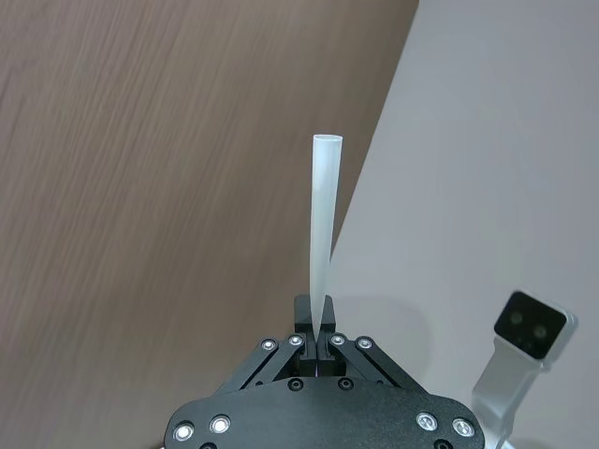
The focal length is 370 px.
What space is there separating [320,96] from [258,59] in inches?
6.61

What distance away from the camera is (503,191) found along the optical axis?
2.241 feet

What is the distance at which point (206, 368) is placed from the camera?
1.707 ft

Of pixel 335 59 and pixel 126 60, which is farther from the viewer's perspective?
pixel 335 59

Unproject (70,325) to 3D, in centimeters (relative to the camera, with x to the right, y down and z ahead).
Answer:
(-19.7, 8.6, 31.5)

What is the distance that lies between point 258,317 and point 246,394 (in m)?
0.500

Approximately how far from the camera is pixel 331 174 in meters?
0.139

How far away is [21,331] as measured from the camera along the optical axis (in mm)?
280

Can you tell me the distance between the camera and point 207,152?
392 mm

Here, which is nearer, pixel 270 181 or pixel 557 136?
pixel 270 181

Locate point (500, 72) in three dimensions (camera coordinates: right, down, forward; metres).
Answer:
(0.387, -0.295, 0.699)

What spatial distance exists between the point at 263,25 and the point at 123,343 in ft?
1.218

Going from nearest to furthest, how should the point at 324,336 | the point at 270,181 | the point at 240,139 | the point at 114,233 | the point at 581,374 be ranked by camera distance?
1. the point at 324,336
2. the point at 114,233
3. the point at 240,139
4. the point at 270,181
5. the point at 581,374

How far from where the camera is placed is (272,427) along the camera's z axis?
11.0 centimetres

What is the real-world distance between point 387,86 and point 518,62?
0.248 m

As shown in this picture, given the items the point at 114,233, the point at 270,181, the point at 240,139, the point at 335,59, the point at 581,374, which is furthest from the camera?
the point at 581,374

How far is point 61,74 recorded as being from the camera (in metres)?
0.249

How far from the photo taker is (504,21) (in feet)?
2.311

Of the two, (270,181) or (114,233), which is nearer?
(114,233)

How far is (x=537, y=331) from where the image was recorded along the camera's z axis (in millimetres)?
267

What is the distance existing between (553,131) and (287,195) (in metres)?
0.494

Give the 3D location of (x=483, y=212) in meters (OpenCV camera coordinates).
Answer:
(0.352, -0.026, 0.698)

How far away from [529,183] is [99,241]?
2.269ft
